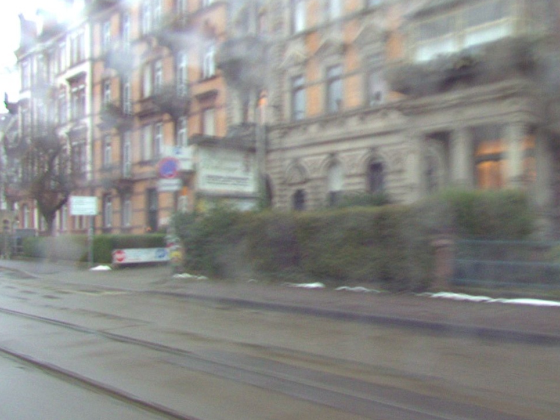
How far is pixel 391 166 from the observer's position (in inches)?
827

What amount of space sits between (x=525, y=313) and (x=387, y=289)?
3.94 m

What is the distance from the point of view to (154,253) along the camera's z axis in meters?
26.2

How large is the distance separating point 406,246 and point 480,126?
5.31 metres

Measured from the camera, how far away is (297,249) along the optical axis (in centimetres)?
1586

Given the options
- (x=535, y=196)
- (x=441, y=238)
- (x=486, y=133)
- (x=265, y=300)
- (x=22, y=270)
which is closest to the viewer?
(x=441, y=238)

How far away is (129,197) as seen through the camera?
36.8 metres

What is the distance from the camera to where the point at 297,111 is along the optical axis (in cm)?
2594

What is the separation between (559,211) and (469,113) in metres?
3.81

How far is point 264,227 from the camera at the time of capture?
1666cm

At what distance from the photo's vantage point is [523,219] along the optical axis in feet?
45.9

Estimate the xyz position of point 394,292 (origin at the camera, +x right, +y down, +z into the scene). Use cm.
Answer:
(265, 186, 1311)

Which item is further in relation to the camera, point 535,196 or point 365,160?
point 365,160

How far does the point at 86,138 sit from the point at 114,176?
176 inches

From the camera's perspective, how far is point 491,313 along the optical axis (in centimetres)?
1005

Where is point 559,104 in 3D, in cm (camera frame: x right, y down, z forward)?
(777, -287, 1526)

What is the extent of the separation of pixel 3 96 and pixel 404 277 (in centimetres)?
4605

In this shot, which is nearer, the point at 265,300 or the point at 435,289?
the point at 435,289

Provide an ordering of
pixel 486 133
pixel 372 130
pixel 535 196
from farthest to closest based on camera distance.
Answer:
pixel 372 130
pixel 486 133
pixel 535 196

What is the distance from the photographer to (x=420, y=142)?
1772 cm

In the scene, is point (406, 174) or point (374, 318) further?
point (406, 174)

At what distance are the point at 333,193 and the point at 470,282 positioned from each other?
9139 mm

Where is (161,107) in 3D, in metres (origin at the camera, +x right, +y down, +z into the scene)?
(-6.12, -5.28, 32.04)
